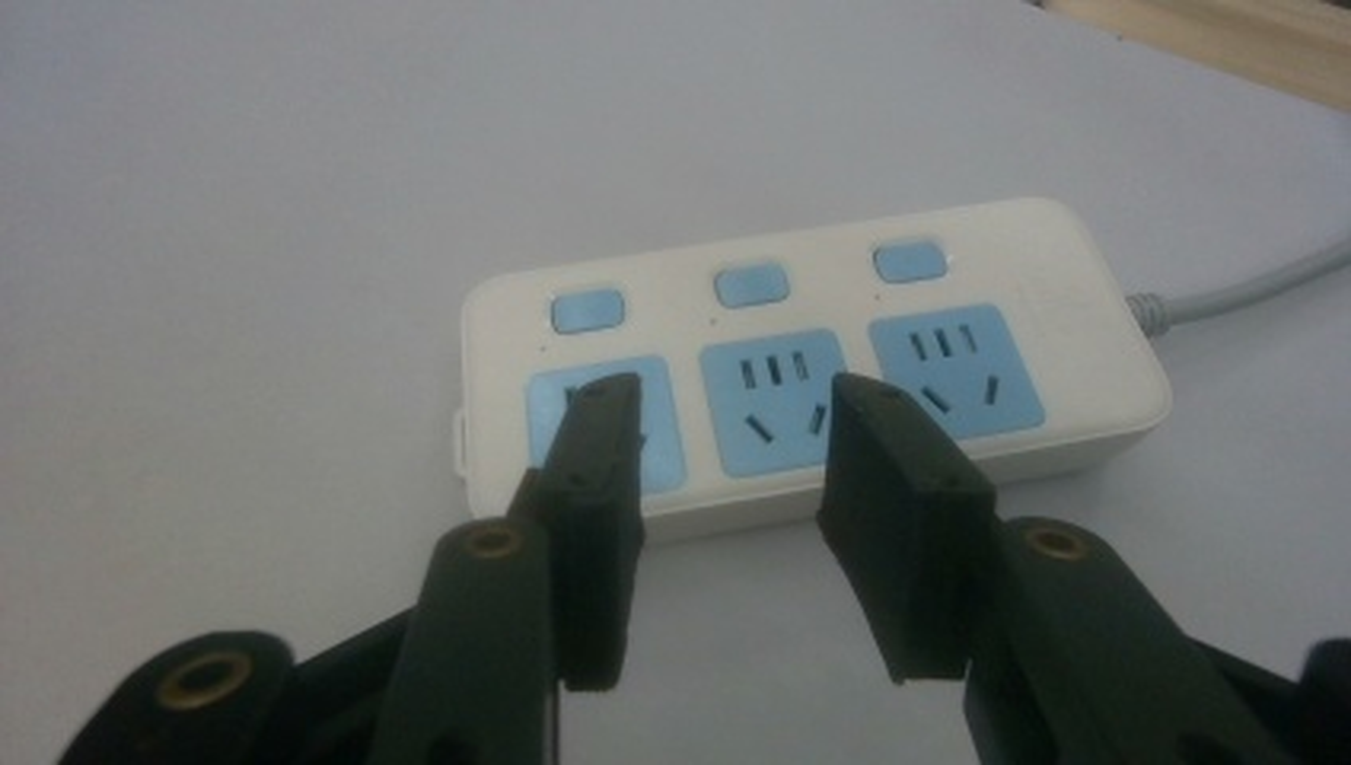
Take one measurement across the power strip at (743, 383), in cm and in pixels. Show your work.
Physical size ~ 16.7 cm
Endpoints: (457, 426), (1135, 325)
Size in pixels = sqrt((1135 - 457)**2 + (426 - 325)**2) = 685 px
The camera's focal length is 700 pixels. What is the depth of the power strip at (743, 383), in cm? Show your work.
Distance from the camera = focal length * physical size / size in pixels = 700 * 16.7 / 685 = 17.1 cm
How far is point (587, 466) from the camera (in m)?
0.080
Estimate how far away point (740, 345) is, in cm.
16.9
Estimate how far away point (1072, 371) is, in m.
0.165
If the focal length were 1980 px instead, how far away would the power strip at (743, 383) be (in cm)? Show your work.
Distance from the camera = focal length * physical size / size in pixels = 1980 * 16.7 / 685 = 48.3 cm
